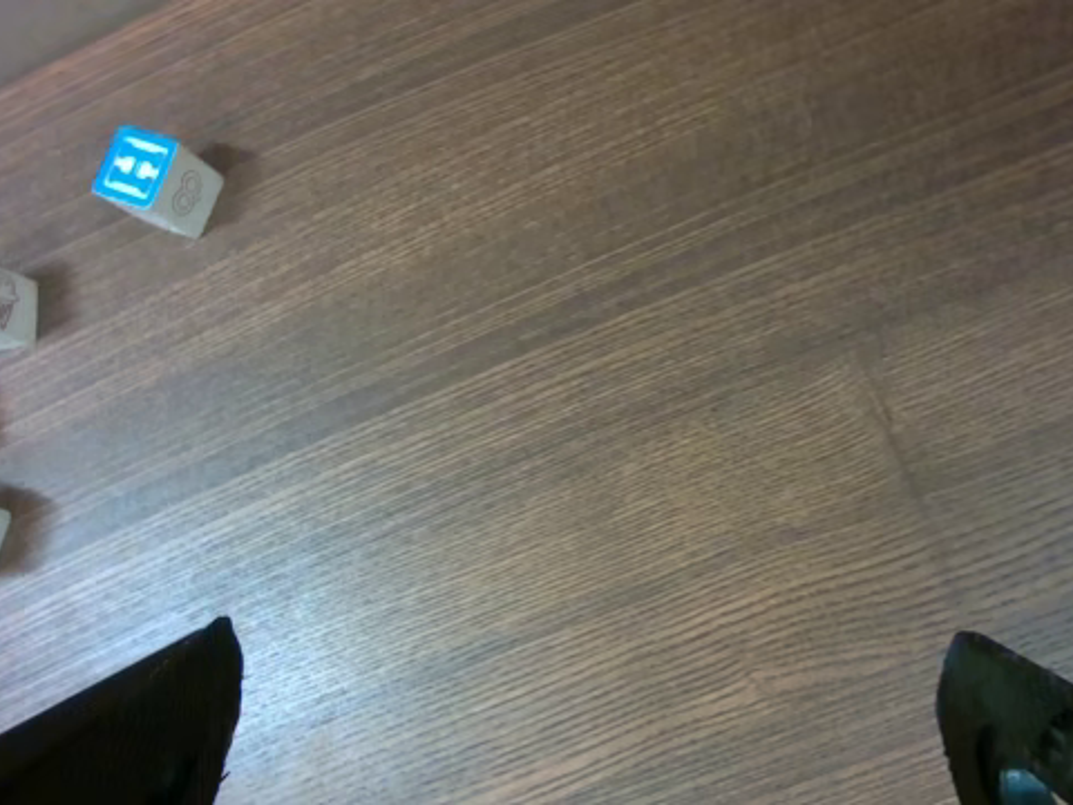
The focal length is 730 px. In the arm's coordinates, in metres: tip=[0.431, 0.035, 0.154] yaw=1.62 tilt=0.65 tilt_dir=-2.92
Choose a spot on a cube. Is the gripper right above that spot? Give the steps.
Cube: pixel (157, 180)
Spot straight below the gripper: (654, 599)
Gap right in the picture: about -0.193 m
Gap up in the picture: about 0.159 m
Picture right, in the arm's axes = (cos(yaw), sin(yaw)) = (cos(1.62), sin(1.62)) = (-0.049, 0.999)
Picture up, in the arm's axes = (-sin(yaw), cos(yaw)) = (-0.999, -0.049)
Move = gap right * picture right + gap up * picture up = -0.193 * (-0.049, 0.999) + 0.159 * (-0.999, -0.049) = (-0.149, -0.201) m
Goal = tip + move = (0.431, 0.035) + (-0.149, -0.201) = (0.282, -0.166) m
Distance to move = sqrt((-0.149)^2 + (-0.201)^2) = 0.250 m
Lined up (within 0.02 m)? 0.250 >= 0.02, so no
